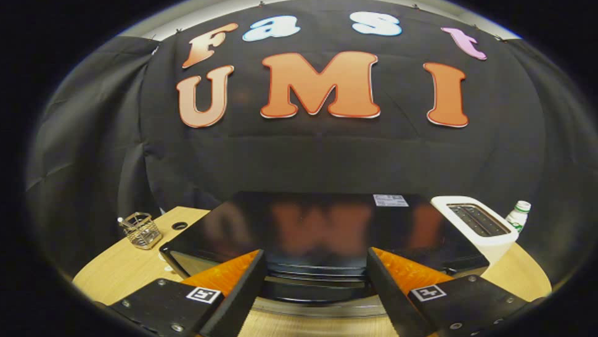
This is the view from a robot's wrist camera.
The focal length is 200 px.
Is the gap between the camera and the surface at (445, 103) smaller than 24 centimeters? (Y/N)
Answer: N
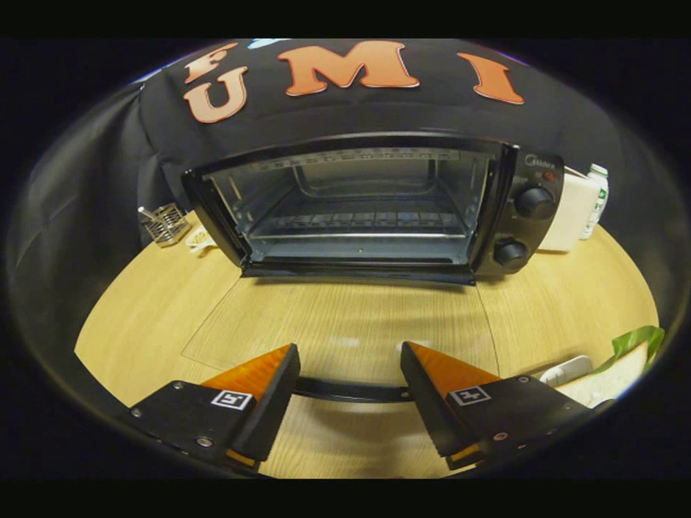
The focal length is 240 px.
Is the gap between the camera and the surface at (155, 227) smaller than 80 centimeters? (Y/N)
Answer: Y
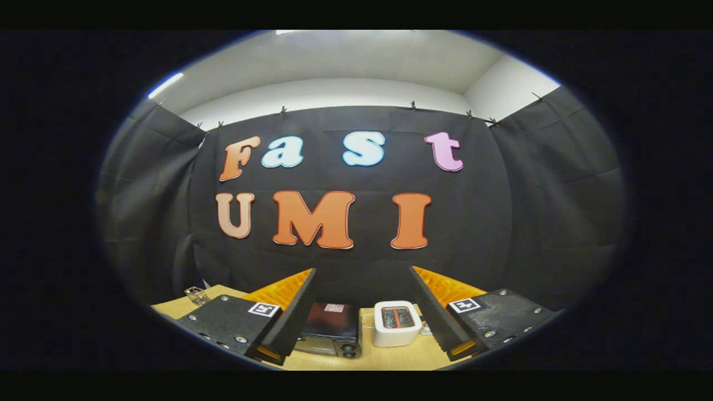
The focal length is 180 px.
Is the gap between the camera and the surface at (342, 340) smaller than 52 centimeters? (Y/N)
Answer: Y
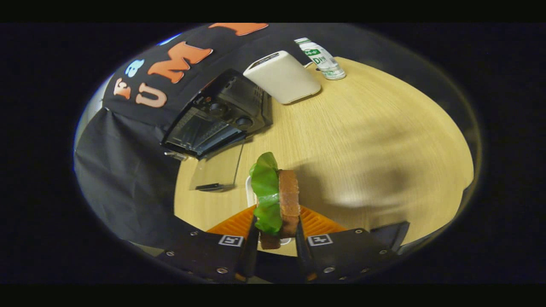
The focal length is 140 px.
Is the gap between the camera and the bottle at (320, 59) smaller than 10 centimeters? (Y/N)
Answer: N
